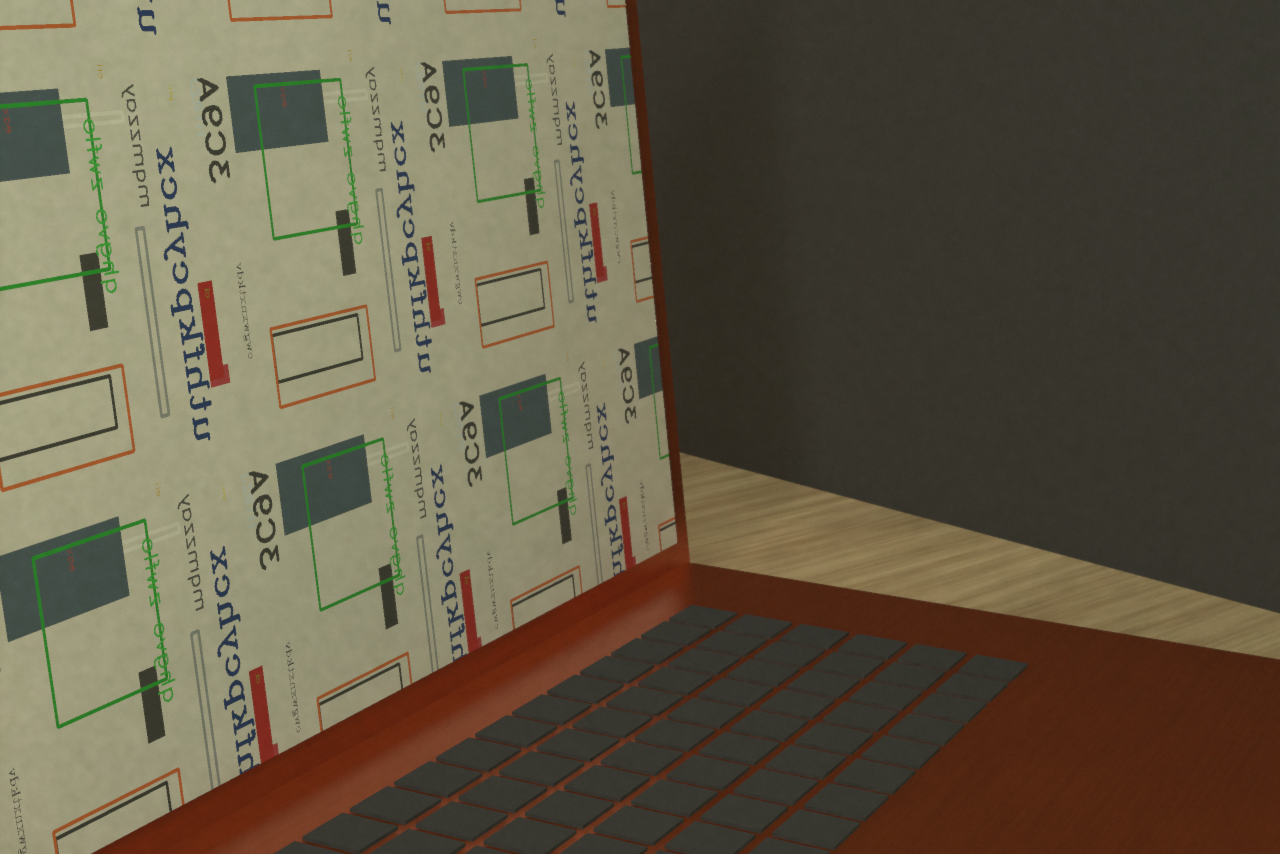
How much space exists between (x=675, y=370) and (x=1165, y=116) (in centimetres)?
27.3

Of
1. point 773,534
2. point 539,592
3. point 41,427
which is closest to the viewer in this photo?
point 41,427

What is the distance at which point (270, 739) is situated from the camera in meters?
0.52

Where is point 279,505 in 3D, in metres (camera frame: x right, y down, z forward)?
(-0.090, 0.020, 0.522)

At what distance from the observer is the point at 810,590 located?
690 millimetres

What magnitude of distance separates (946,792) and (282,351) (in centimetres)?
20.0

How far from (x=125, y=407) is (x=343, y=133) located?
0.361 feet

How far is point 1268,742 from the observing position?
1.848 feet

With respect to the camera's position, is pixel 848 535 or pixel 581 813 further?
pixel 848 535

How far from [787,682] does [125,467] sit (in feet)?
0.70

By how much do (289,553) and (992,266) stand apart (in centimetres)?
35.1

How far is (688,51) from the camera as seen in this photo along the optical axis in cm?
88.7

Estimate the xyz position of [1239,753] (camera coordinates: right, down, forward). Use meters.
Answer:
(0.159, 0.086, 0.555)

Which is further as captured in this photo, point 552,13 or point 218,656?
point 552,13

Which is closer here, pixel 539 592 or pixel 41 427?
pixel 41 427

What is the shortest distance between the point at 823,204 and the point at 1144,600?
215mm

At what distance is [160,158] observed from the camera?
484 millimetres

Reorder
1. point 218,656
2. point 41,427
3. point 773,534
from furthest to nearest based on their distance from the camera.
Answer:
point 773,534 > point 218,656 > point 41,427

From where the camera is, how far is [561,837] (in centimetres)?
49.3

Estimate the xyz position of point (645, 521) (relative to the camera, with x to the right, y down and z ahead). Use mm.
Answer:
(2, 31, 692)

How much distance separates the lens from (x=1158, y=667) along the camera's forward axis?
621mm

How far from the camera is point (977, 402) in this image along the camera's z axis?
79.8 centimetres

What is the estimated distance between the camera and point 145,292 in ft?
1.57
